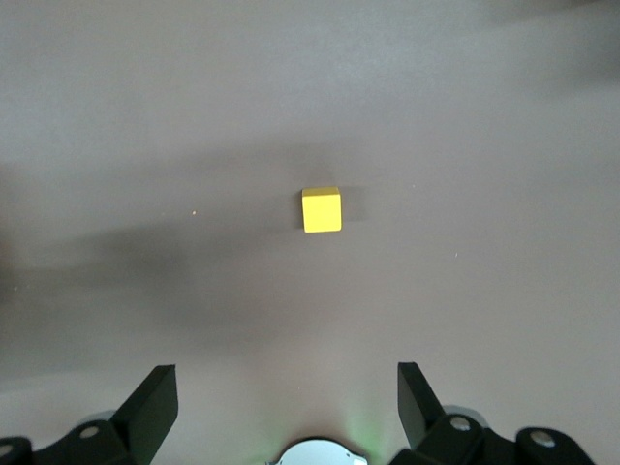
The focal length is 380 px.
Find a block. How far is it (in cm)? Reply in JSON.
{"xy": [320, 208], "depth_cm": 49.0}
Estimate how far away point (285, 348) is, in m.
0.621
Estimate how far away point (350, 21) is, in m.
0.455
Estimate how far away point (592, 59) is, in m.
0.472
